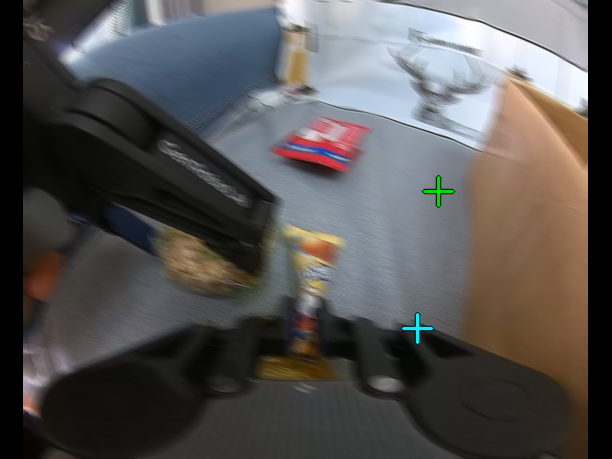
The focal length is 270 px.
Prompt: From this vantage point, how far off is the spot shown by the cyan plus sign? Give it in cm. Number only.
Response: 8.4

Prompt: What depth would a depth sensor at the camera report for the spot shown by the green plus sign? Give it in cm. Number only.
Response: 25.9

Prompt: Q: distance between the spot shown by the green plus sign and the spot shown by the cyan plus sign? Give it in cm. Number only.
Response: 21.4

